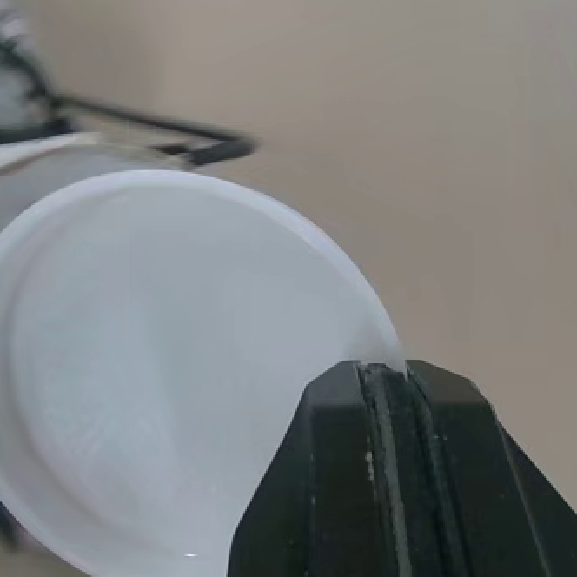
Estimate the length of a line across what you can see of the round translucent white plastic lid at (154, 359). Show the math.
Real span ≈ 6.6 cm
Endpoints: (25, 526), (278, 202)
Apparent span = √((278 − 25)² + (526 − 202)²) = 411 px
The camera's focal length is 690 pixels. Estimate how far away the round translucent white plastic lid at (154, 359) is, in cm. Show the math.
Depth = focal length × real span ÷ apparent span = 690 × 6.6 ÷ 411 = 11.1 cm
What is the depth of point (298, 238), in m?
0.103
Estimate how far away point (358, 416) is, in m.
0.074
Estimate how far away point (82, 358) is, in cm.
11.3
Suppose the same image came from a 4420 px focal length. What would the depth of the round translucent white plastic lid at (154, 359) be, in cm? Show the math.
Depth = focal length × real span ÷ apparent span = 4420 × 6.6 ÷ 411 = 71.0 cm
